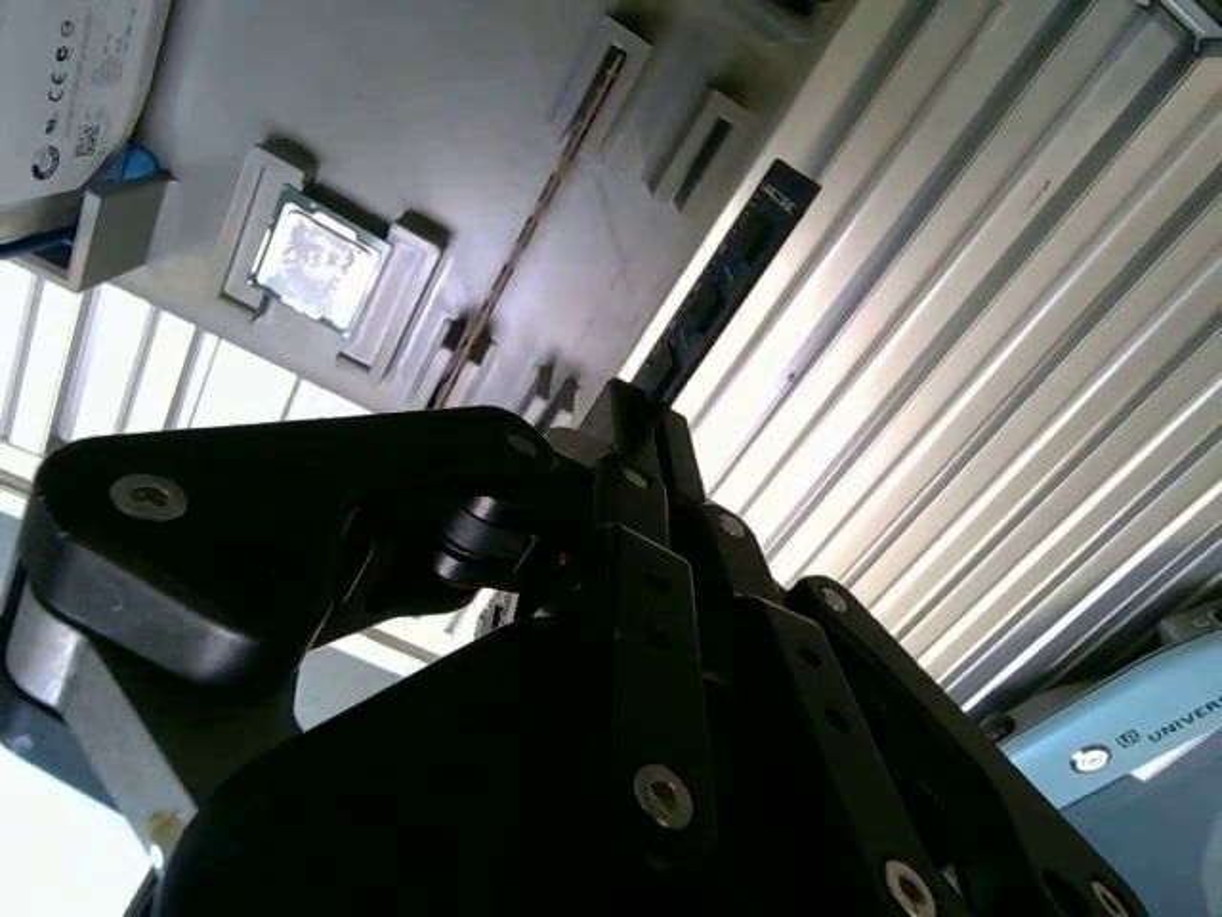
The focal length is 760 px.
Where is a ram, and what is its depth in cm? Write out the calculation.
Position in the image: (736, 268)
Endpoints: (649, 396), (799, 172)
Size in pixels = √((799 − 649)² + (396 − 172)²) = 270 px
Physical size ≈ 5.0 cm
Depth = focal length × physical size ÷ size in pixels = 760 × 5.0 ÷ 270 = 14.1 cm
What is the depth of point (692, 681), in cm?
7.7
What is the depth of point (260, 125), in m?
0.23
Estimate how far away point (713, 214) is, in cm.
25.2
